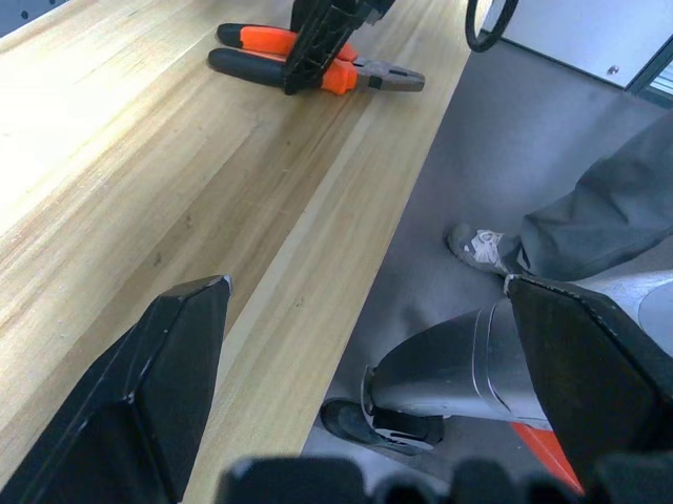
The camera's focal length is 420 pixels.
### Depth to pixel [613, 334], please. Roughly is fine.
Roughly 68 millimetres.

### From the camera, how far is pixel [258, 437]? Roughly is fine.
Roughly 180 millimetres.

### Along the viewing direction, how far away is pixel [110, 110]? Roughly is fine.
Roughly 257 millimetres.

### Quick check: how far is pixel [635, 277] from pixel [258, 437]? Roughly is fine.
Roughly 296 millimetres.

